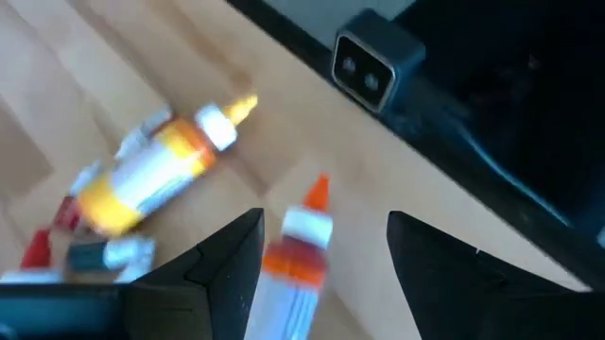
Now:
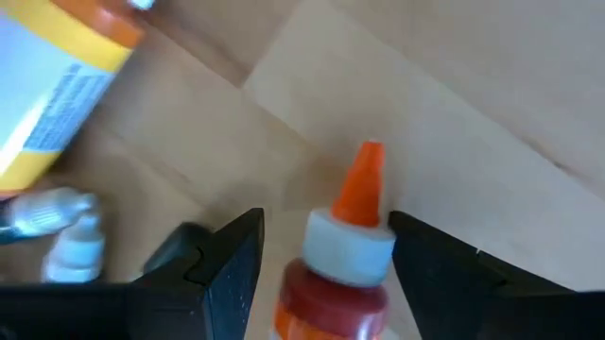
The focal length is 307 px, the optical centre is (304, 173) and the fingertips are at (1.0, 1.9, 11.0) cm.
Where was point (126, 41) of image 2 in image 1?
[205, 164]
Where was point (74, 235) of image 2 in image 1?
[135, 268]
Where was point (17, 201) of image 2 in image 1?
[108, 244]
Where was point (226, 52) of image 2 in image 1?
[257, 177]
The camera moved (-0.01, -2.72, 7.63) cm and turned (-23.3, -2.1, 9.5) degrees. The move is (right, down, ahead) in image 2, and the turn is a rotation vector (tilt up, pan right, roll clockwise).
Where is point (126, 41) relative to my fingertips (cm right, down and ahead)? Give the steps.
Same point in image 1: (205, 164)
Lens distortion: small
Corrected for the turn = (205, 164) rotated by (23.3, 2.1, -9.5) degrees = (198, 49)
Disparity in x = 198 - 126 = 72 px
Pixels from centre = 198 - 304 = -106 px
Depth = (focal length × move right - pixels from centre × move ahead) / disparity = (307 × (-0.01) - (-106) × 7.63) / 72 = (-3.07 - (-808.78)) / 72 = 805.71 / 72 = 11.2 cm
Right of the camera = (x - centre x) × depth / focal length = (126 - 304) × 11.2 / 307 = -6.5 cm
Down from the camera = (y - centre y) × depth / focal length = (41 - 173) × 11.2 / 307 = -4.8 cm
From the fingertips = (right, down, depth) - fingertips = (-6.5, -4.8, 11.2) - (1.0, 1.9, 11.0) = (-7.5, -6.7, 0.2) cm
Between the fingers? no
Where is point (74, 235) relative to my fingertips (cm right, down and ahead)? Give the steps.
Same point in image 1: (135, 268)
Lens distortion: small
Corrected for the turn = (135, 268) rotated by (23.3, 2.1, -9.5) degrees = (165, 164)
Disparity in x = 165 - 74 = 91 px
Pixels from centre = 165 - 304 = -139 px
Depth = (focal length × move right - pixels from centre × move ahead) / disparity = (307 × (-0.01) - (-139) × 7.63) / 91 = (-3.07 - (-1060.57)) / 91 = 1057.5 / 91 = 11.6 cm
Right of the camera = (x - centre x) × depth / focal length = (74 - 304) × 11.6 / 307 = -8.7 cm
Down from the camera = (y - centre y) × depth / focal length = (235 - 173) × 11.6 / 307 = 2.3 cm
From the fingertips = (right, down, depth) - fingertips = (-8.7, 2.3, 11.6) - (1.0, 1.9, 11.0) = (-9.7, 0.4, 0.6) cm
Between the fingers? no
